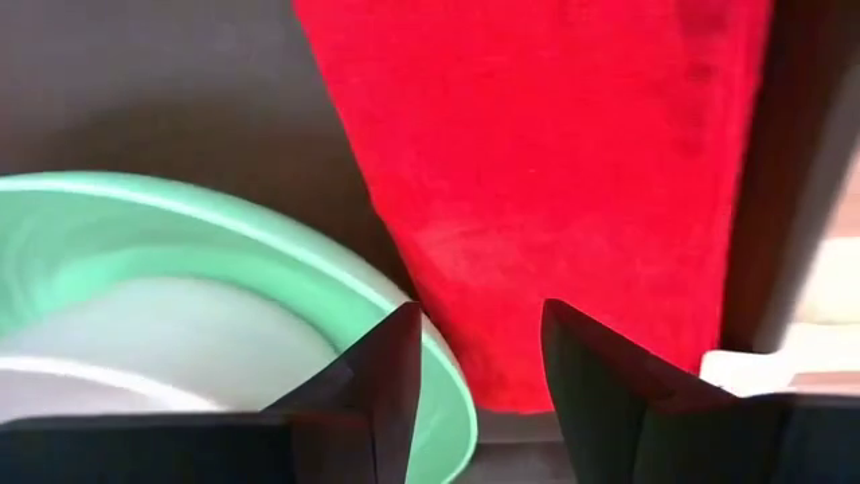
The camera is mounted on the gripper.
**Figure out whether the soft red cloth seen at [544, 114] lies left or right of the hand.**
right

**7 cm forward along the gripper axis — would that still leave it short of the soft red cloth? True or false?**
false

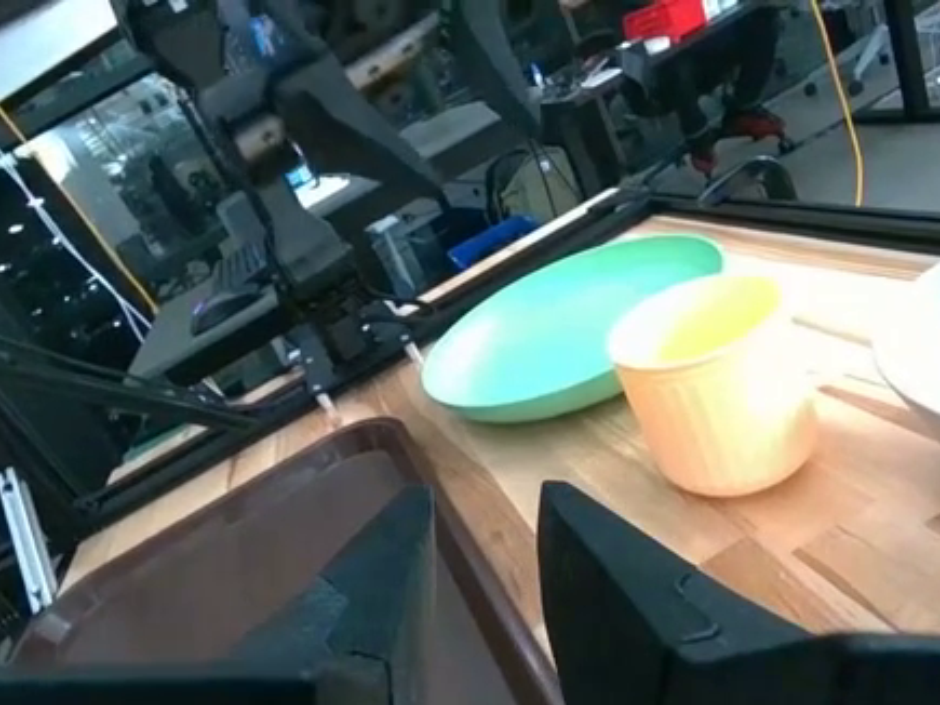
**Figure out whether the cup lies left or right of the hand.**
right

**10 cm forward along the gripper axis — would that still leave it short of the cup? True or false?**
true

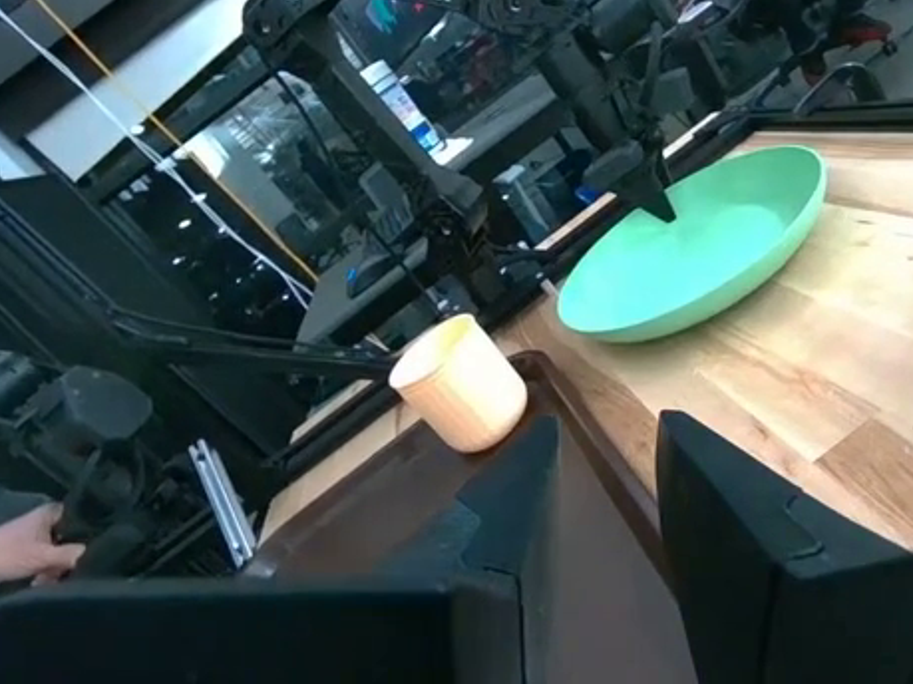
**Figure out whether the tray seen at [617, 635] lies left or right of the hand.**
right

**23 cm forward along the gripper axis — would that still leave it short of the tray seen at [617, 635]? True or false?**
false

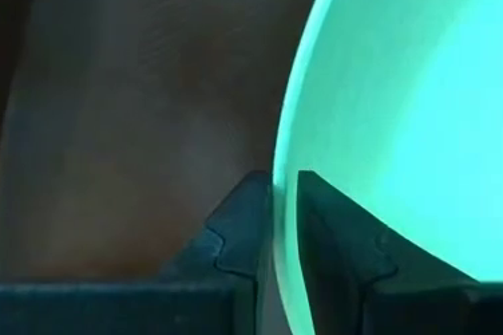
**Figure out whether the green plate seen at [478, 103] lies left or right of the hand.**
right

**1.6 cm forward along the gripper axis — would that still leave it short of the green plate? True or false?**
true

